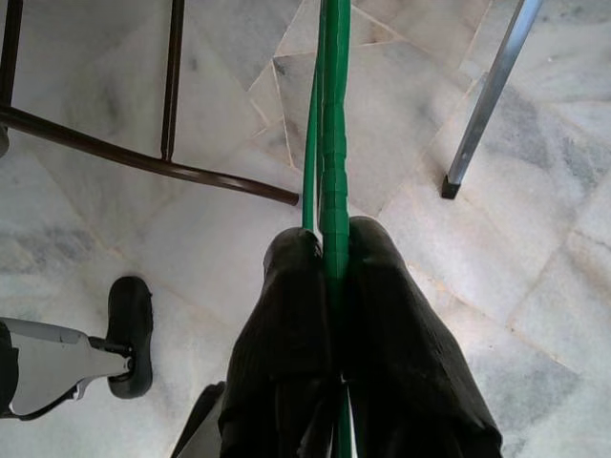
Input: Which would the camera see as farther away: the point at (84,373) or the point at (385,62)? Tell me briefly.
Output: The point at (385,62), it's more distant.
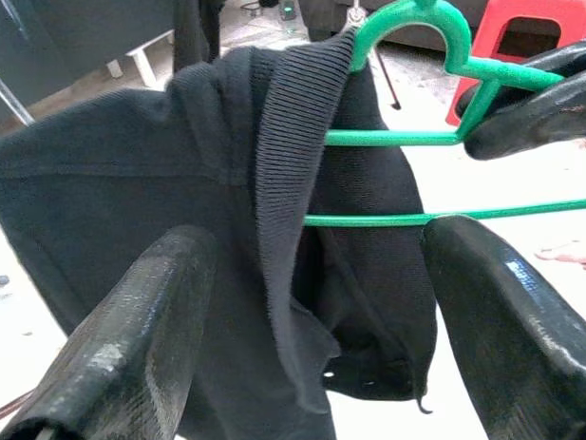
Input: Which would the camera see as farther away: the garment @ (227,182) or the point at (456,259)? Tell me briefly.
Output: The garment @ (227,182), it's more distant.
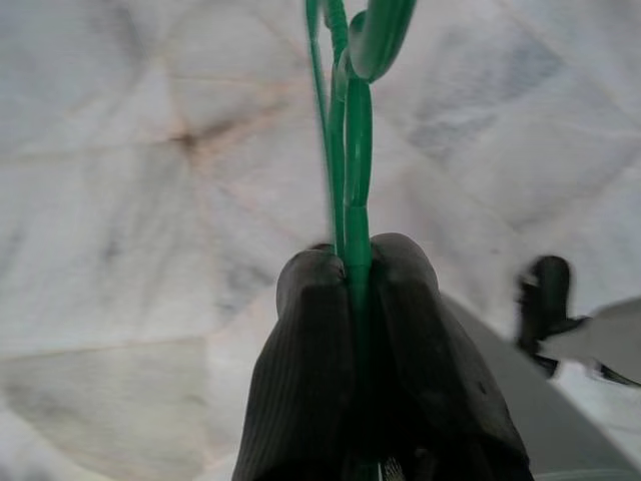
Input: Which would the camera see as farther away: the point at (144,107) or the point at (580,322)? Tell me briefly.
Output: The point at (144,107), it's more distant.
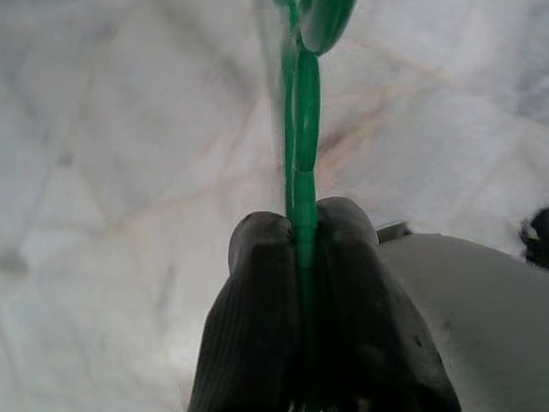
Input: Which would the camera see as farther away: the point at (93,332) or the point at (472,150)? Tell me briefly.
Output: The point at (93,332), it's more distant.
